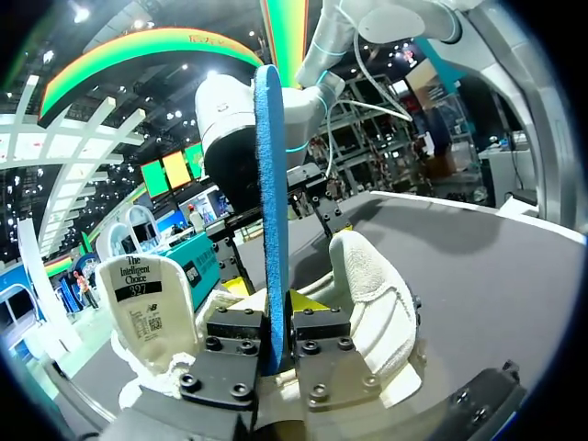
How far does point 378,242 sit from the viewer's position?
0.341 m

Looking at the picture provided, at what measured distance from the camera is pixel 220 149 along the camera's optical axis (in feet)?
0.487

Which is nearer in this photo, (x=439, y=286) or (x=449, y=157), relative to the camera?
(x=439, y=286)

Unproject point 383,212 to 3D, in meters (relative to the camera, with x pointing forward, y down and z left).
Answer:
(0.490, -0.020, -0.264)

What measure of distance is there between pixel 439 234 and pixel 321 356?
30.6 cm

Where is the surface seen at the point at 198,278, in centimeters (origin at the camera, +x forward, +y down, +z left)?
(43.9, 14.8, 22.3)

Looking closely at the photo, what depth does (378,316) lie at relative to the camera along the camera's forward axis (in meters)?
0.082

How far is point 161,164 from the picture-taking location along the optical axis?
5.996 meters

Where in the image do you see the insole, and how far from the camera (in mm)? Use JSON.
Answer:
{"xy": [274, 193], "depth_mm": 81}

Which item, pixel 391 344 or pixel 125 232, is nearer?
pixel 391 344

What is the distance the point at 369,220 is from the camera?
1.571 ft

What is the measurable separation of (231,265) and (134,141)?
6.952 meters

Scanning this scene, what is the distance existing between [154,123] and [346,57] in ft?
22.108

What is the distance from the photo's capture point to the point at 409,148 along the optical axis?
2.181m

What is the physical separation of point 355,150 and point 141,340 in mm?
2479

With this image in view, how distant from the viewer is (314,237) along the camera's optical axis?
0.556 metres

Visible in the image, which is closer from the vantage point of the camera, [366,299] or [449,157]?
[366,299]

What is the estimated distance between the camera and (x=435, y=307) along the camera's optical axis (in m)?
0.138

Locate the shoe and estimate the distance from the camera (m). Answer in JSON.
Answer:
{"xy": [377, 294], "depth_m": 0.087}
